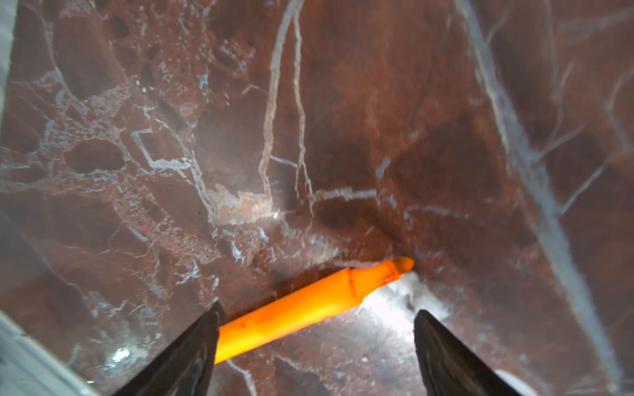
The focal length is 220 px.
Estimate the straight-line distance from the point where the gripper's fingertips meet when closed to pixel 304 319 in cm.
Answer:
1.4

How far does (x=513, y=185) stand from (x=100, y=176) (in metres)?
0.192

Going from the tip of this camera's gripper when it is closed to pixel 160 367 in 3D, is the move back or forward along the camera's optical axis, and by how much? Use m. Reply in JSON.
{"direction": "back", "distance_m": 0.029}

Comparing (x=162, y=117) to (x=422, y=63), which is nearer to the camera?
(x=422, y=63)

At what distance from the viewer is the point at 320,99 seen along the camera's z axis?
8.7 centimetres

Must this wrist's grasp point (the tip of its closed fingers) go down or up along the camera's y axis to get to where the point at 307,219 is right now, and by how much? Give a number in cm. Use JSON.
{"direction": "up", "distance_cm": 4.1}

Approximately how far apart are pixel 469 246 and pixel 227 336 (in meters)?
0.127

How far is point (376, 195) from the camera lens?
9.2 centimetres

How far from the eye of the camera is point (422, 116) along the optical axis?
81 millimetres

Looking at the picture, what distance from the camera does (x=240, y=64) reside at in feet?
0.293

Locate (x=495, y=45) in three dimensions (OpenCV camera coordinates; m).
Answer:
(0.058, -0.046, 0.072)

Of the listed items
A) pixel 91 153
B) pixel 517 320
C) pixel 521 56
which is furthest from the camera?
pixel 91 153

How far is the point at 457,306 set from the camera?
9.7 centimetres

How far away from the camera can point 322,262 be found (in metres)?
0.105

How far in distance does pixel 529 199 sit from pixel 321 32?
0.095 m

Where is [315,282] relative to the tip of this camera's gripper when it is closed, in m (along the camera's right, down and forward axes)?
(0.001, -0.012, 0.014)

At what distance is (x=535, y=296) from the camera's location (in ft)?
0.293

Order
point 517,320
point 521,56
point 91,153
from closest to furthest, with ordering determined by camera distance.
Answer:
point 521,56, point 517,320, point 91,153

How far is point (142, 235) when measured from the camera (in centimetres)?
12.4

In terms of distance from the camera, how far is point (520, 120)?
0.247 ft

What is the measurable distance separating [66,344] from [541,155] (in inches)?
12.04

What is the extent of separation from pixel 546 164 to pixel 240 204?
0.395 feet

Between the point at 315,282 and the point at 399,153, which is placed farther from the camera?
the point at 315,282

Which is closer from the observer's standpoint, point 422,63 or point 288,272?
point 422,63

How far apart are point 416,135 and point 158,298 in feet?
0.535

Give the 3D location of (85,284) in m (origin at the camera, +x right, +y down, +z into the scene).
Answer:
(-0.151, 0.054, 0.145)

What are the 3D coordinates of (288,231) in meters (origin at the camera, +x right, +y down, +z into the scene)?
(-0.013, 0.015, 0.104)
